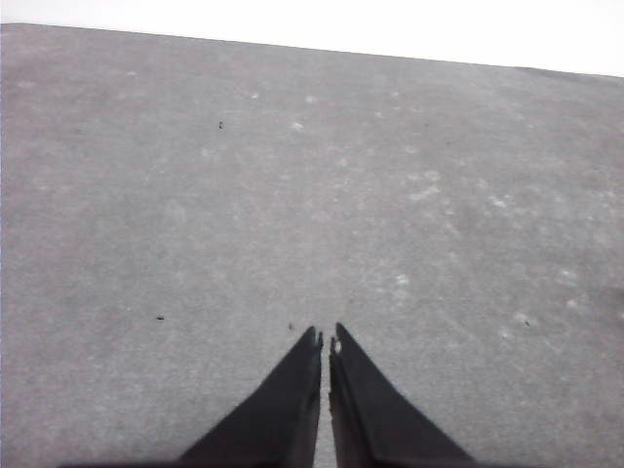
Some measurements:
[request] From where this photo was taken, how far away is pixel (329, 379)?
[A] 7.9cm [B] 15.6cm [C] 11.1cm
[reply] [C] 11.1cm
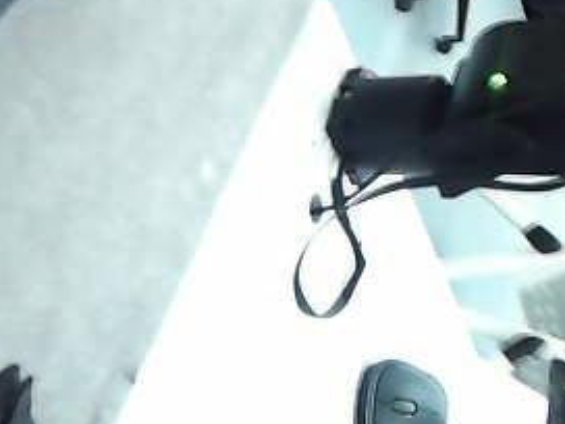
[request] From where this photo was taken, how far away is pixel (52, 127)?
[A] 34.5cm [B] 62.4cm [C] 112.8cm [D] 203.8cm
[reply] [A] 34.5cm
